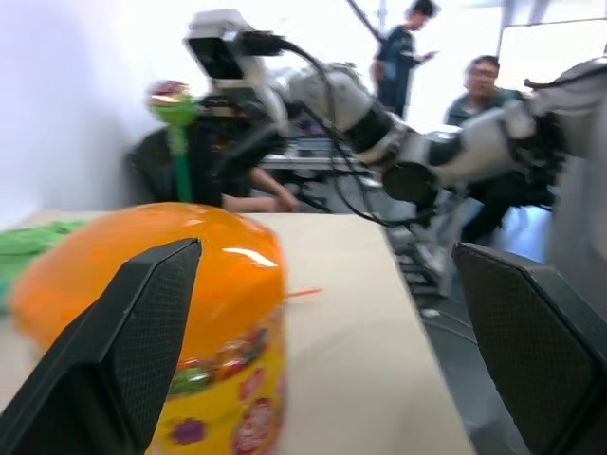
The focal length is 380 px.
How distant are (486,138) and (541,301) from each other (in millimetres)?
376

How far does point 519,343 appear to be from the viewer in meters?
0.074

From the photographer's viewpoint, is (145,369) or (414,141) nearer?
(145,369)

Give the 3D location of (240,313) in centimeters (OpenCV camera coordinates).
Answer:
(-3.1, 4.2, 18.5)

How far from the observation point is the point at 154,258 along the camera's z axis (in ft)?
0.258

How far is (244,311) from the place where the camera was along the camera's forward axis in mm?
187

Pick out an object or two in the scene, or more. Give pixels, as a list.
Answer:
- table [350,313]

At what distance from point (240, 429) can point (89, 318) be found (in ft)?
0.563

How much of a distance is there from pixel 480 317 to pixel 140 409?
75 mm

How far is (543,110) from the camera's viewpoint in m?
0.356

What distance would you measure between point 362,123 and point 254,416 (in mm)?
303

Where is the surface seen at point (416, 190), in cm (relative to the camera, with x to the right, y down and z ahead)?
(13.3, -4.5, 44.1)

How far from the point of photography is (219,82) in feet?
1.066

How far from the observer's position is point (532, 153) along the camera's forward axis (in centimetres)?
37.8

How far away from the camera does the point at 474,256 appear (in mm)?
94

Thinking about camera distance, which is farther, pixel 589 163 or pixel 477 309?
pixel 589 163

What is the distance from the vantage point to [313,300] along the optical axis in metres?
0.505

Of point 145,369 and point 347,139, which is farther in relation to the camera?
point 347,139
